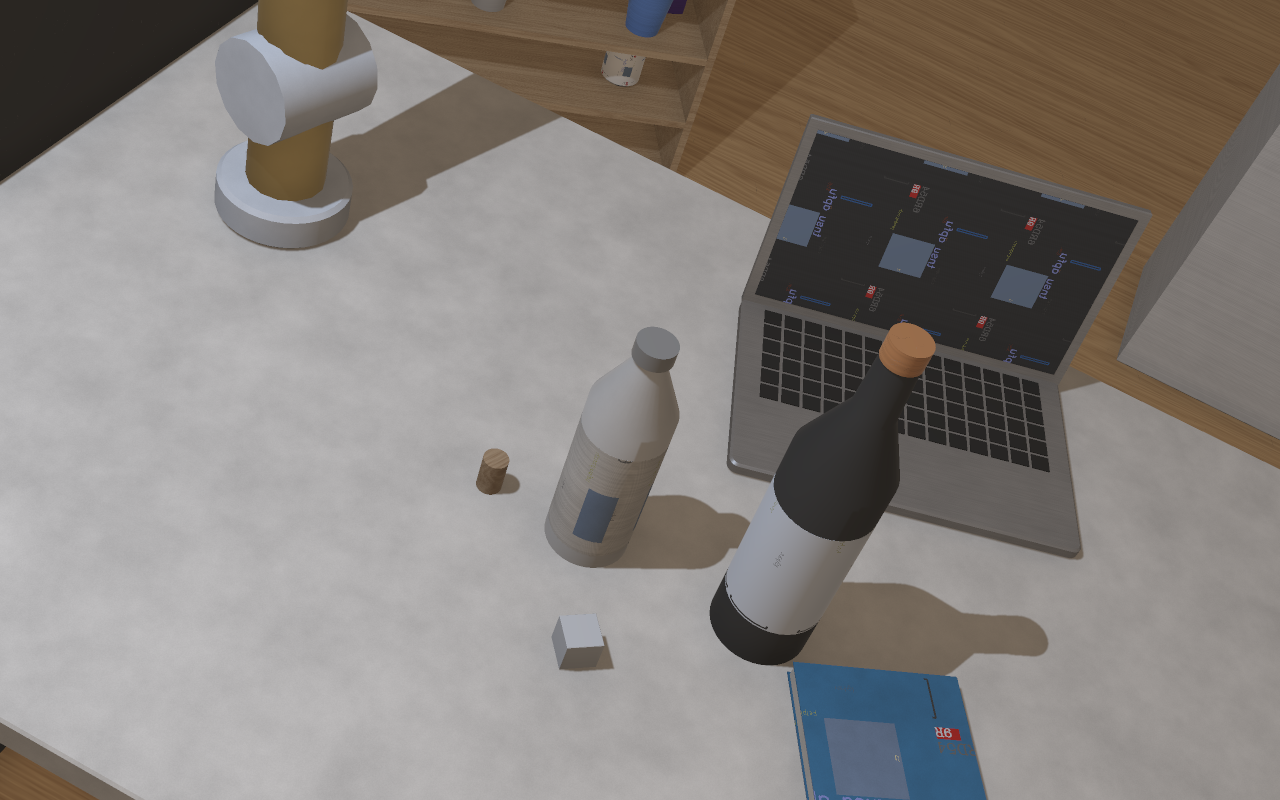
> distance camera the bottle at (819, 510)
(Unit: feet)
3.2 feet.
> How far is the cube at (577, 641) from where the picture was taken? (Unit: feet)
Estimated at 3.4 feet.
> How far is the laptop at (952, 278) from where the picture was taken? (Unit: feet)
That's 4.3 feet.
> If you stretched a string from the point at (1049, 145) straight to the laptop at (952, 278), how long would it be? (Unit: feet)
About 7.1 feet, straight-line.
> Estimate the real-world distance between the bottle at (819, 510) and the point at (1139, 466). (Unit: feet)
That's roughly 1.7 feet.
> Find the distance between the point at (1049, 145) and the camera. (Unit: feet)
Its depth is about 10.9 feet.
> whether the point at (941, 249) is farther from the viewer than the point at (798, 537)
yes
